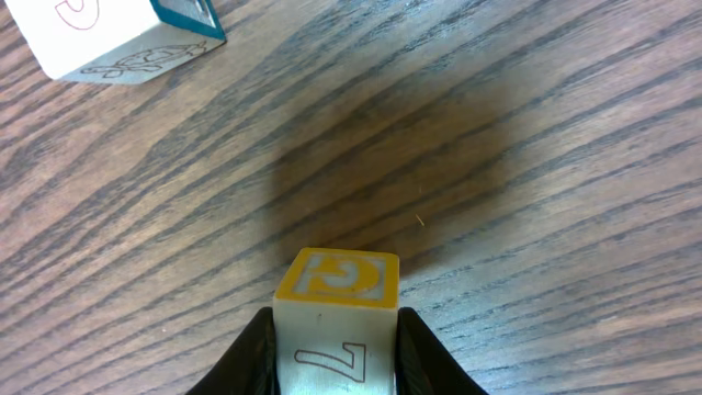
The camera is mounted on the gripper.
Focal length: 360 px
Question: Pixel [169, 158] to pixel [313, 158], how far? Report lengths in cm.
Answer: approx. 4.6 centimeters

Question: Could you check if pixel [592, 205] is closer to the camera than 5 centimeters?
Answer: no

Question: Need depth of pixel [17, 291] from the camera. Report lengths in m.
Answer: approx. 0.135 meters

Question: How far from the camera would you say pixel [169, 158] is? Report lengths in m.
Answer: approx. 0.110 meters

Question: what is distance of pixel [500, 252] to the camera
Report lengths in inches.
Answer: approx. 4.0 inches

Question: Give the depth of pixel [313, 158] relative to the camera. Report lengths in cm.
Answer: approx. 10.3 centimeters

